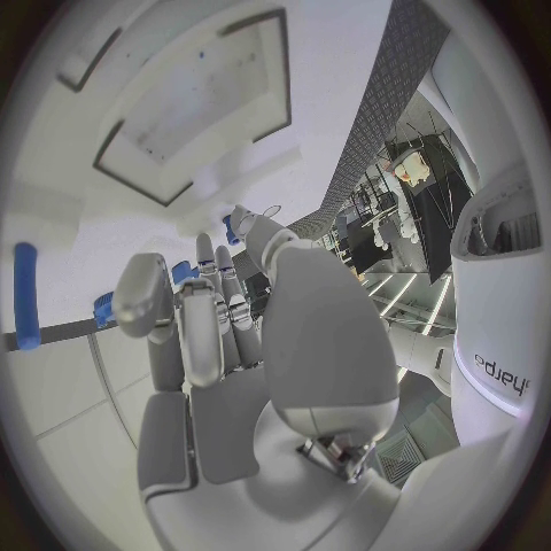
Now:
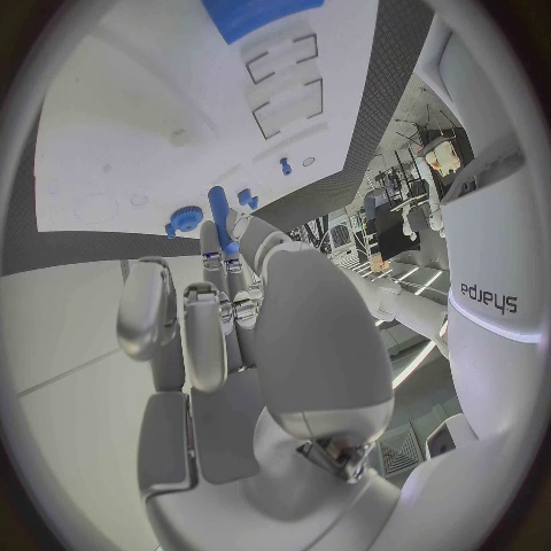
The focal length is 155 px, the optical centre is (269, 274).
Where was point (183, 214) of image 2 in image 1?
[107, 305]
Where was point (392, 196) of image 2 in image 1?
[362, 212]
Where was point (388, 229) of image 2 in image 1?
[360, 243]
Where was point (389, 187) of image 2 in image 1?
[359, 204]
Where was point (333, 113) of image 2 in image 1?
[311, 131]
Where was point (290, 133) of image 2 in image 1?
[232, 178]
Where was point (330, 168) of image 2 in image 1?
[303, 210]
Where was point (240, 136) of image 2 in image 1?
[136, 203]
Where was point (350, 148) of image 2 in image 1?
[331, 182]
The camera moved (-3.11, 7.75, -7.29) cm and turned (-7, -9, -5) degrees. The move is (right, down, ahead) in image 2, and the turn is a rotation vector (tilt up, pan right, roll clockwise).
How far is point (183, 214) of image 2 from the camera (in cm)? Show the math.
Same point in image 1: (107, 305)
Lens distortion: too large to triangulate
Estimated depth ≈ 22.8 cm
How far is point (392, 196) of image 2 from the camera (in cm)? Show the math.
Same point in image 1: (362, 212)
Lens distortion: too large to triangulate
Estimated depth ≈ 181.0 cm
